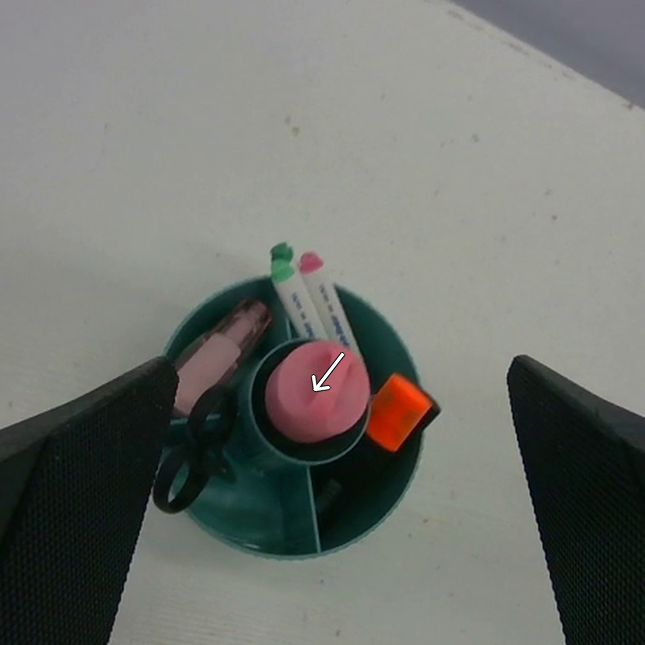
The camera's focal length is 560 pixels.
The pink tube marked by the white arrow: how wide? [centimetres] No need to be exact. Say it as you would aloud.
five centimetres
